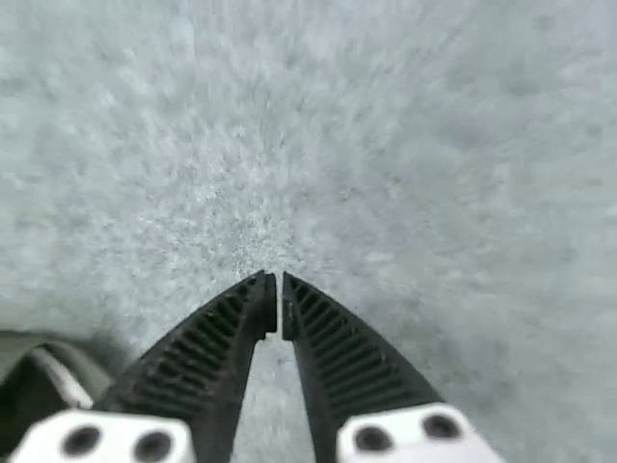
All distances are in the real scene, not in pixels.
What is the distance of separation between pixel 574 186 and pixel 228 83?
15.2 centimetres

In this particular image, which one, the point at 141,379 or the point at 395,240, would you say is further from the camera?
the point at 395,240

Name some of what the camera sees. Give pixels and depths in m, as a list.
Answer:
- dark shirt [39,377]: 0.163 m

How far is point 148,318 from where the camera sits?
0.561 ft

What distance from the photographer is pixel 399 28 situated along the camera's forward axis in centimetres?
17.7

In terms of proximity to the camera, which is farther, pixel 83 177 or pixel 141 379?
pixel 83 177

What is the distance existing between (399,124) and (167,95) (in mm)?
92

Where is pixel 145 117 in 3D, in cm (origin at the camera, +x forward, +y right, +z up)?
(16.8, -6.0, 4.1)

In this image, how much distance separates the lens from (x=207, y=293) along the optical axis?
0.173 m

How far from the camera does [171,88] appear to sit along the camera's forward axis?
0.168 meters

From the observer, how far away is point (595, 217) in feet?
0.630

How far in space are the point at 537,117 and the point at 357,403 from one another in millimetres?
156

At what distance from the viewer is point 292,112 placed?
17.4 cm

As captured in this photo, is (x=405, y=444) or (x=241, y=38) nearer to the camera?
(x=405, y=444)

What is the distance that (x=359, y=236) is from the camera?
0.179 m

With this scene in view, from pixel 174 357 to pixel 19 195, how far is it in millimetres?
112

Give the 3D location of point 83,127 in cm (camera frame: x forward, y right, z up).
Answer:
(16.5, -8.2, 3.7)

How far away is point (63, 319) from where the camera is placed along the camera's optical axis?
16.8cm
